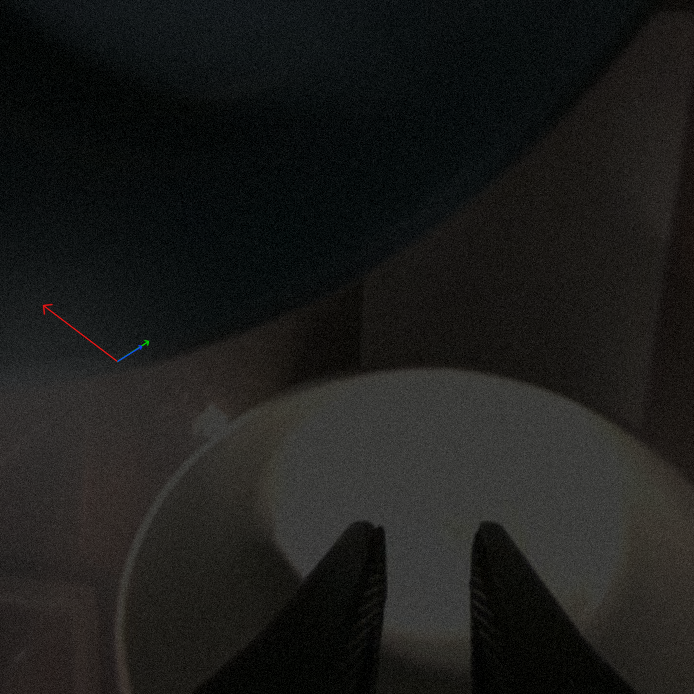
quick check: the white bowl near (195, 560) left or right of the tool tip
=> left
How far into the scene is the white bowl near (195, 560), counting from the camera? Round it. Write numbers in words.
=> fifteen centimetres
